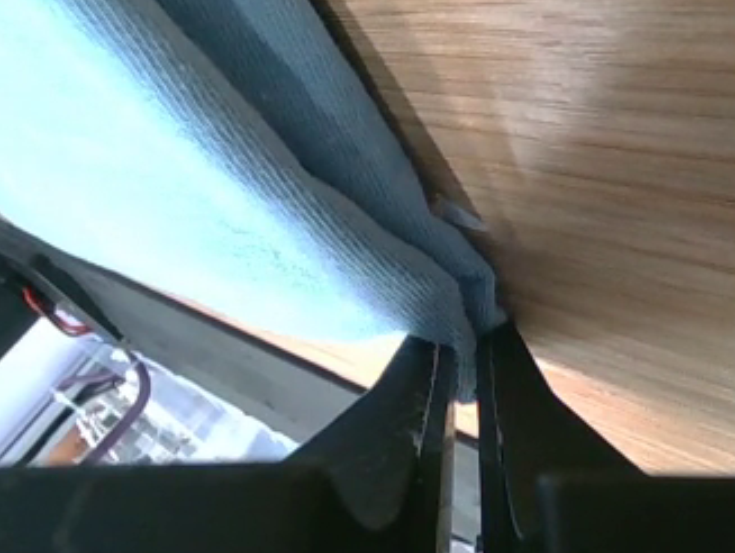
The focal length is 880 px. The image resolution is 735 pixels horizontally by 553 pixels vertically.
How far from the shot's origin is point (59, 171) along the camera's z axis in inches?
7.63

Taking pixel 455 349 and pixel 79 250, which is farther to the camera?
pixel 79 250

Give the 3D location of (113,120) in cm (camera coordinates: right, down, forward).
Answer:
(-3.8, -2.4, 13.9)

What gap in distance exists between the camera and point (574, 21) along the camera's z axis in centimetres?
7.5

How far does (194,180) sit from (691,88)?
8.9cm

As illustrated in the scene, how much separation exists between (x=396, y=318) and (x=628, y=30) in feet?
0.229

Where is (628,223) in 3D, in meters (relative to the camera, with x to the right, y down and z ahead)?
(0.029, -0.006, 0.096)

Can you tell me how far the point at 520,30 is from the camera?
0.266 ft

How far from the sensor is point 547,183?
0.100 metres

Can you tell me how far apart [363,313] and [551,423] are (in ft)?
0.192

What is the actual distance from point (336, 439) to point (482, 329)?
0.157 feet

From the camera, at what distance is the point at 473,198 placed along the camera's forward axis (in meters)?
0.116

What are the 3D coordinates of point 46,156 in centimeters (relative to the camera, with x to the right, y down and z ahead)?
(-6.5, -2.5, 18.8)

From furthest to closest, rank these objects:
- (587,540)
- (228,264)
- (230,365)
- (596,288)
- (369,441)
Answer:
(230,365) → (228,264) → (596,288) → (369,441) → (587,540)

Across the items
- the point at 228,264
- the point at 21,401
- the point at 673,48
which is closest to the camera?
the point at 673,48

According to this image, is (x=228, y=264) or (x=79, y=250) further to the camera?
(x=79, y=250)

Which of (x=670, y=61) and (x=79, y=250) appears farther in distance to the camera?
(x=79, y=250)

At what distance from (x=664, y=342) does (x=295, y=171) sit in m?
0.054

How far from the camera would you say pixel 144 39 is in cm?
10.7

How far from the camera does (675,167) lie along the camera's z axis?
8.2cm

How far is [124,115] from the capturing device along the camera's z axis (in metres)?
0.133

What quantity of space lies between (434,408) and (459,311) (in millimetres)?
25

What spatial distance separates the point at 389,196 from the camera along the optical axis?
118mm
